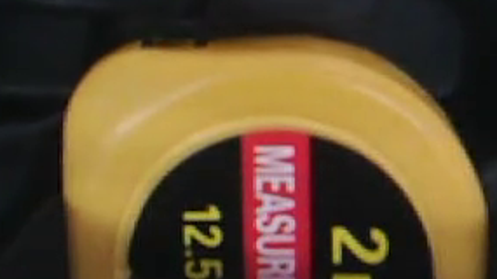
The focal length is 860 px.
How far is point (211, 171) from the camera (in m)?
0.112
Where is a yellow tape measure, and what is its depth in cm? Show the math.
Position in the image: (279, 248)
Endpoints: (71, 259), (486, 237)
Apparent size = √((486 - 71)² + (259 - 237)²) = 416 px
True size ≈ 5.5 cm
Depth = focal length × true size / apparent size = 860 × 5.5 / 416 = 11.4 cm
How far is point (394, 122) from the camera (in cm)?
11.1
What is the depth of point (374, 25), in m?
0.135
